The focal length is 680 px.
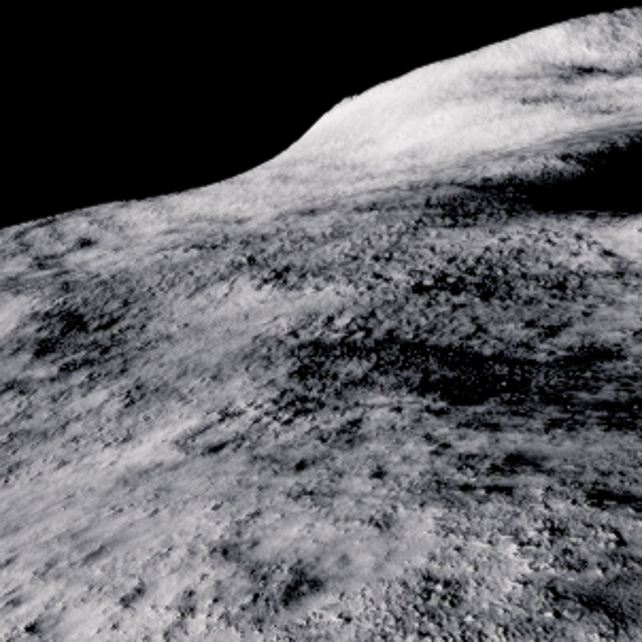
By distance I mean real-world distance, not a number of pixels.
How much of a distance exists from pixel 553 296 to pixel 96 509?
1127 inches

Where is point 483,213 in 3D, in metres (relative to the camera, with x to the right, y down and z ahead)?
(16.08, -11.13, 71.71)

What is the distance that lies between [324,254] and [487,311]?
3196cm

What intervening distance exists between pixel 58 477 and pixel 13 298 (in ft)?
210

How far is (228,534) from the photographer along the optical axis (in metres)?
8.68

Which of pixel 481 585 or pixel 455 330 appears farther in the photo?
pixel 455 330

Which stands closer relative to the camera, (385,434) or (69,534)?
(69,534)

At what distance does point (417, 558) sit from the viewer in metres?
6.49

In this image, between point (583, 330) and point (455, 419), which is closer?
point (455, 419)

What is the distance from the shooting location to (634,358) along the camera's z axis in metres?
19.9

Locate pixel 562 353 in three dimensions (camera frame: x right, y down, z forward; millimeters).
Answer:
(7499, 956, 23280)

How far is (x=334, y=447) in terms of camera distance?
1357cm

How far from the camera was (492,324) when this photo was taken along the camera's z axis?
31.5m

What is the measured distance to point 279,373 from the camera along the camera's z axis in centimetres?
2784

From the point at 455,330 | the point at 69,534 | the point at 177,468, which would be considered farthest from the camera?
the point at 455,330

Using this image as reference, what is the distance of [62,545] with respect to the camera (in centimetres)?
1037

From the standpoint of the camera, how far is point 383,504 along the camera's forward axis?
27.8 ft

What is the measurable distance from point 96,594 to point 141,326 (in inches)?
1736

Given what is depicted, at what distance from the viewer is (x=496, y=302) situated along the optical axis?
120 ft

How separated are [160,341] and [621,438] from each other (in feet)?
118

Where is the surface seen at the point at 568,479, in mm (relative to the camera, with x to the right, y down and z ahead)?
(2604, 1679, 8044)

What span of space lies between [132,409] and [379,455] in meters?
16.4

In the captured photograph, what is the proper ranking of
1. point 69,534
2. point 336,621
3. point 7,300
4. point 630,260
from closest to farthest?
1. point 336,621
2. point 69,534
3. point 630,260
4. point 7,300
